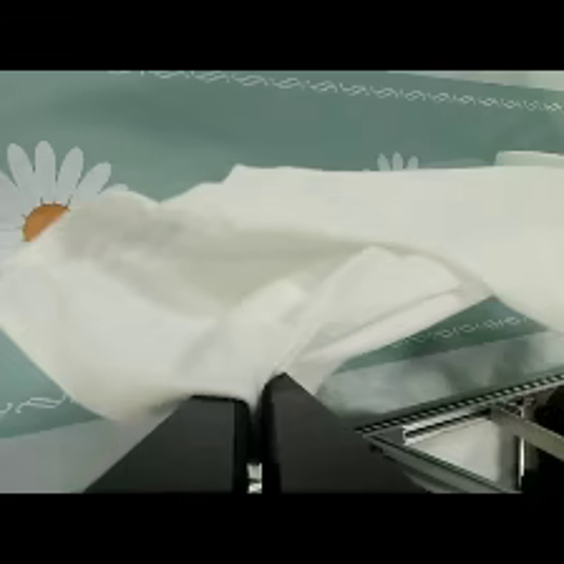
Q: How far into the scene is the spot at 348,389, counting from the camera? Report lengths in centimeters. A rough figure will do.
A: 54 centimeters
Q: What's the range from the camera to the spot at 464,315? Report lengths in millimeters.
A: 612 millimeters
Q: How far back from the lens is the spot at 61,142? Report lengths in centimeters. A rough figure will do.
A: 40 centimeters
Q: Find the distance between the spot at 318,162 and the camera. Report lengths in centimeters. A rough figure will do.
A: 51 centimeters
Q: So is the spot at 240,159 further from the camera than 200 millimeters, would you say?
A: yes
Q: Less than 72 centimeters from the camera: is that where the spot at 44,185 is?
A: yes
